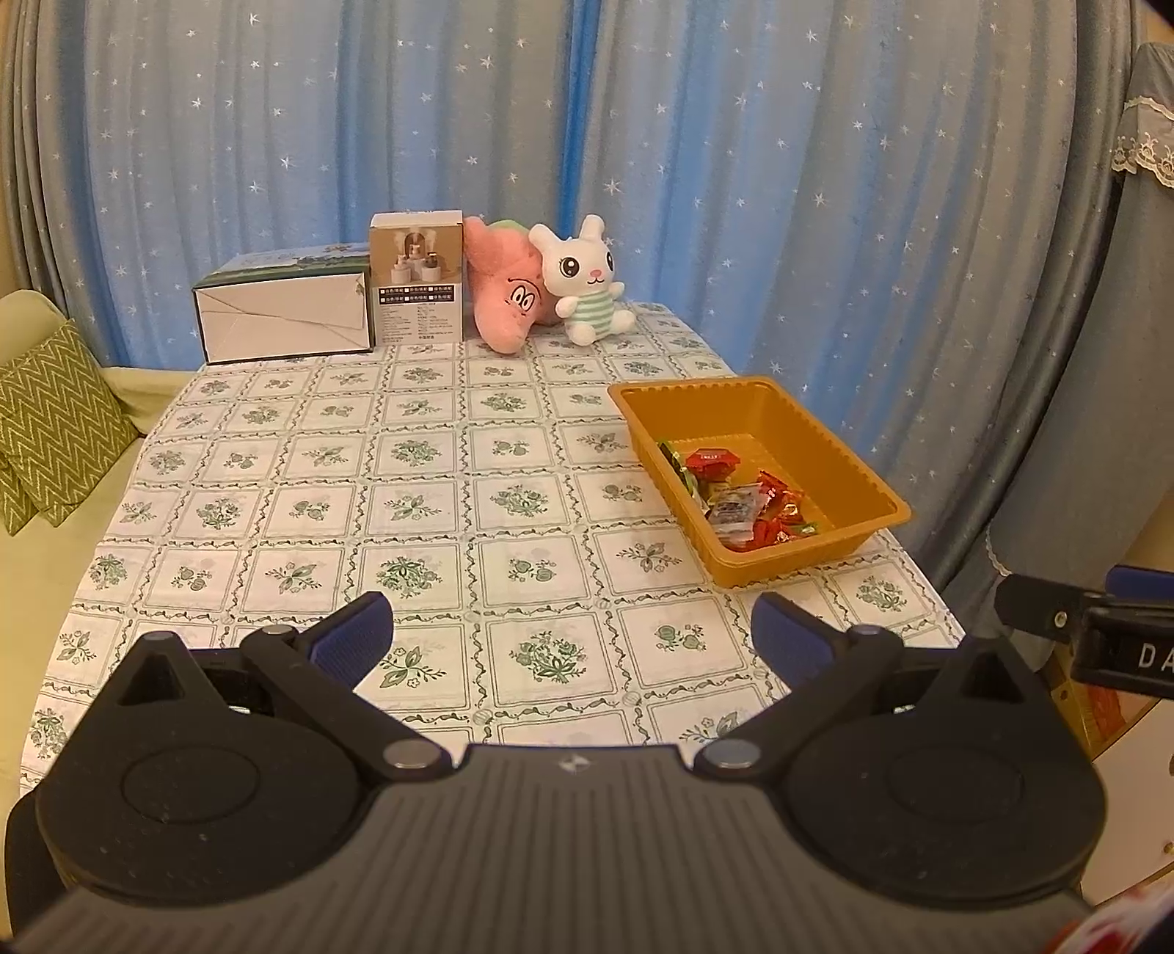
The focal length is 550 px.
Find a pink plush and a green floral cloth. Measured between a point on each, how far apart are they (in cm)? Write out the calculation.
Pink plush: at (507, 294), depth: about 77.8 cm
Green floral cloth: at (412, 500), depth: about 51.0 cm
Offset across the image: about 29.0 cm
Depth offset = 77.8 - 51.0 = 26.8 cm
Straight-line distance = sqrt(offset across the image^2 + depth offset^2) = sqrt(29.0^2 + 26.8^2) = 39.5 cm
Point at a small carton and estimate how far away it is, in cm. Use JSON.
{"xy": [417, 287], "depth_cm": 74.4}
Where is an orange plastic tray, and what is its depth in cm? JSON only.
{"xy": [866, 470], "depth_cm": 49.1}
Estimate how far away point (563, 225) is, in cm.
93.7
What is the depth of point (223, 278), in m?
0.666
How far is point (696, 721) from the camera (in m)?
0.342
